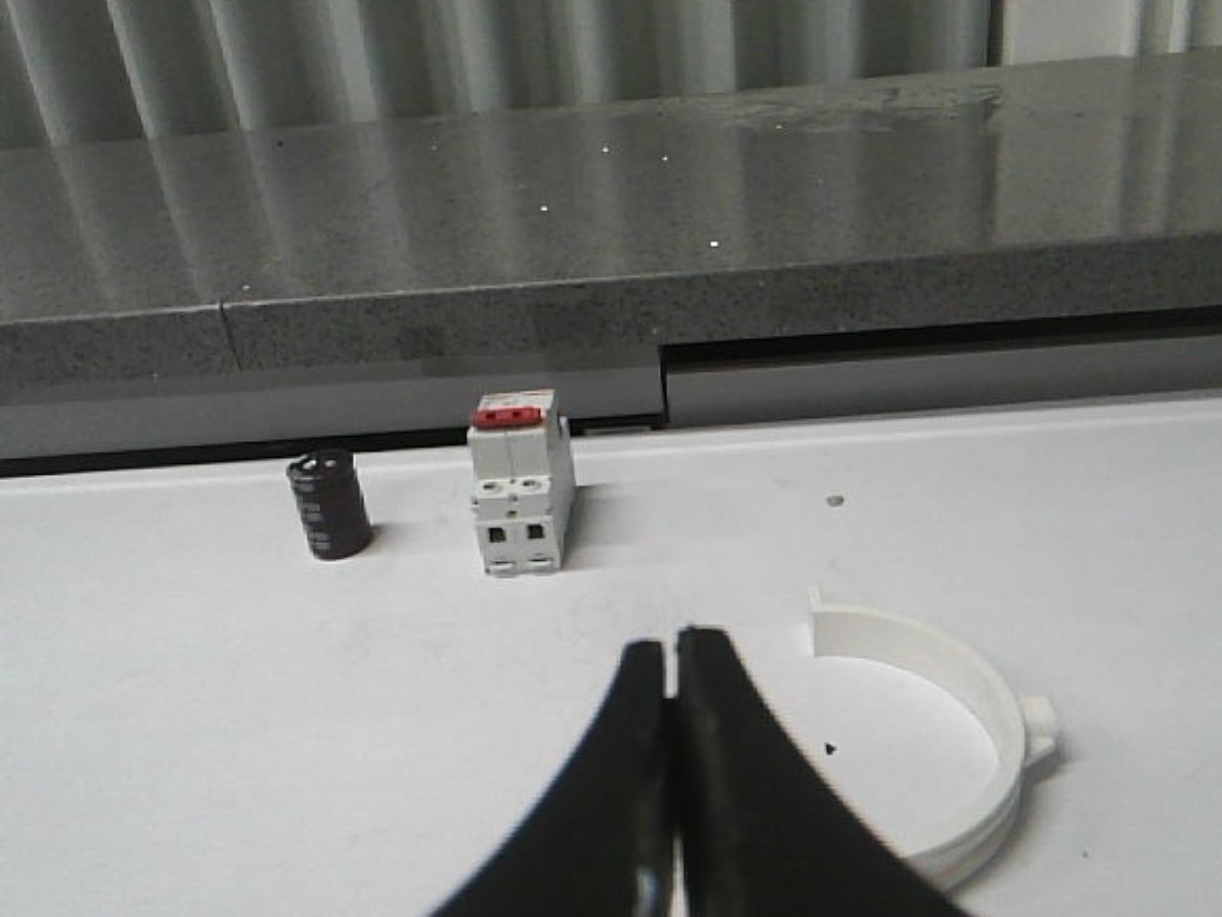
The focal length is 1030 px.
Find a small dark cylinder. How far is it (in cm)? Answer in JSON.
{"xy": [324, 482], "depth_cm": 48.1}
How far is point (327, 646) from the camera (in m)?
0.44
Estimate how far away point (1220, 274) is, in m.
0.53
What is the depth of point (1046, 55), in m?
1.00
